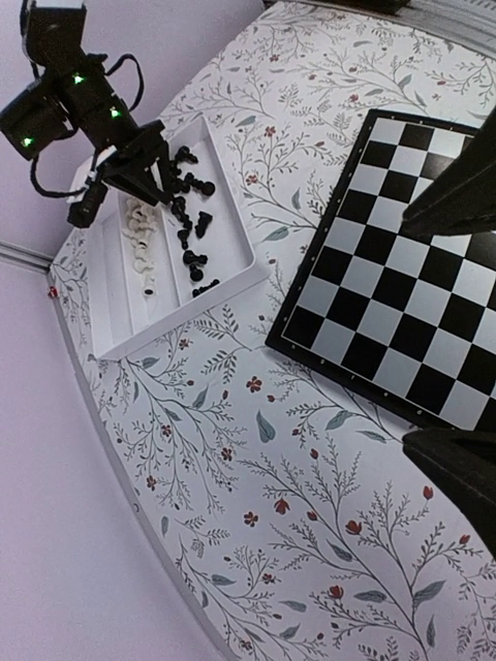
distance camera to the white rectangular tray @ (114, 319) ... 48.7 cm
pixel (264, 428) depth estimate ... 33.9 cm
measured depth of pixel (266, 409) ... 34.2 cm
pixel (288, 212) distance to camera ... 36.5 cm
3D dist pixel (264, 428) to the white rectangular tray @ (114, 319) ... 27.9 cm
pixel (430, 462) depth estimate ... 7.5 cm
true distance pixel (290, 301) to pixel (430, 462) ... 26.2 cm
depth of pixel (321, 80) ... 37.0 cm
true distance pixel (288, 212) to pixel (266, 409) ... 21.0 cm
